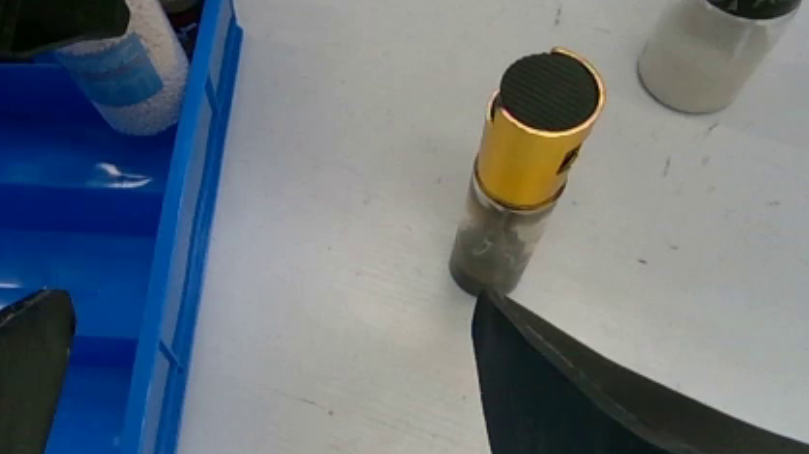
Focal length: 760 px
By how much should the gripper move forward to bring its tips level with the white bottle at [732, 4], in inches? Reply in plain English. Only counting the approach direction, the white bottle at [732, 4] is forward of the fingertip plane by 10.6 inches.
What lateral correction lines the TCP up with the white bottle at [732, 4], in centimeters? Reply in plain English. The left/right gap between the gripper fingers and the white bottle at [732, 4] measures 23.8 centimeters to the right.
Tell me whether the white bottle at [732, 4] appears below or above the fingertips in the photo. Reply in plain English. In the photo, the white bottle at [732, 4] is above the fingertips.
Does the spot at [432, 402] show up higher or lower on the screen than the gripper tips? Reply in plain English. The spot at [432, 402] is lower in the image.
